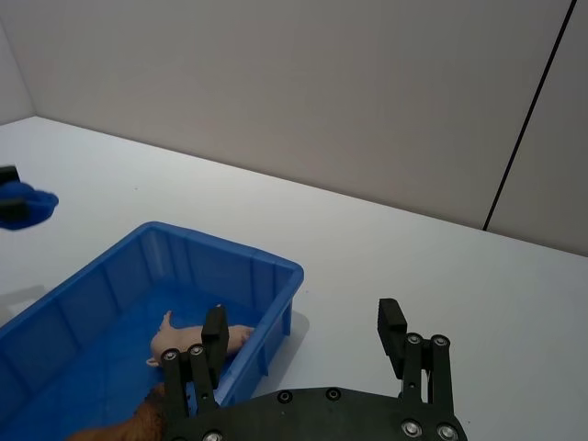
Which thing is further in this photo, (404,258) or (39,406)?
(404,258)

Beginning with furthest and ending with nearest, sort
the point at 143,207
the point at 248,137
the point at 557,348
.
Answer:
the point at 248,137 > the point at 143,207 > the point at 557,348

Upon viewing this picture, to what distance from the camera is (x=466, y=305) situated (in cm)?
38.3

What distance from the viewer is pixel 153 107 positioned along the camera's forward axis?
0.661m

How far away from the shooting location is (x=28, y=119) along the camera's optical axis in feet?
2.629

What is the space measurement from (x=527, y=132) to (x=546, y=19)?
0.115 meters

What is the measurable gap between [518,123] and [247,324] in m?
0.379

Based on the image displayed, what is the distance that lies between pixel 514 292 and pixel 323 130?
0.321 metres

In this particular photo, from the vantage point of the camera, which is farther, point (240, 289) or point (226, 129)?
point (226, 129)

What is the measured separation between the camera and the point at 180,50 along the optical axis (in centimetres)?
57.1

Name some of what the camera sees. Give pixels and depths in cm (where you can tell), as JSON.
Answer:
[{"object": "box wall", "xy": [221, 243], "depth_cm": 35.0}, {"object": "pig", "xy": [188, 339]}, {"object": "brown animal", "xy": [130, 425]}]

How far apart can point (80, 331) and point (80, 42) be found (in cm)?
58.3

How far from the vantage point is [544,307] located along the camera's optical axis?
379 mm

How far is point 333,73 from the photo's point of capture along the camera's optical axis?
0.484 metres

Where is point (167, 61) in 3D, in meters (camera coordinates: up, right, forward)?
(0.264, -0.205, 0.592)

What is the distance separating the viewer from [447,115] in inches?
17.56

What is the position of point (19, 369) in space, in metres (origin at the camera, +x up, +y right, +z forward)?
(-0.113, -0.206, 0.272)

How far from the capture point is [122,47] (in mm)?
620
